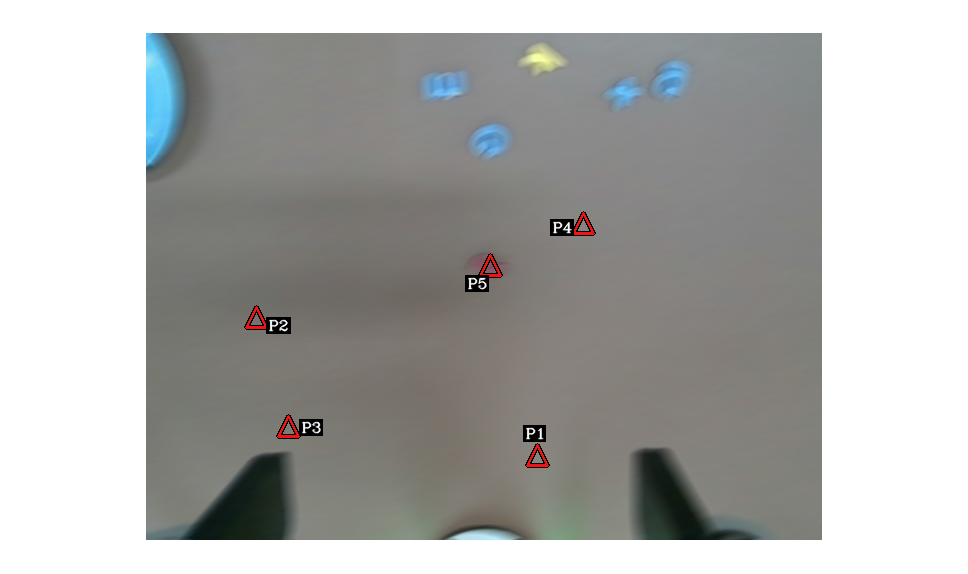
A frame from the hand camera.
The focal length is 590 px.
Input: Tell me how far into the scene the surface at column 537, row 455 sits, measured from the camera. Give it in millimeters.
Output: 725
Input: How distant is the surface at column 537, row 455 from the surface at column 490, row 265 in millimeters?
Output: 245
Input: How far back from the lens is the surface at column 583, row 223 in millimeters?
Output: 633
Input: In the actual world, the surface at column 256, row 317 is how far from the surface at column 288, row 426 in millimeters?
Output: 141
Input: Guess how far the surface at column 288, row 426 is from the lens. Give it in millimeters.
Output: 728
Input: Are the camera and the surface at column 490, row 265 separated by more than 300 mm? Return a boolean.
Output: True
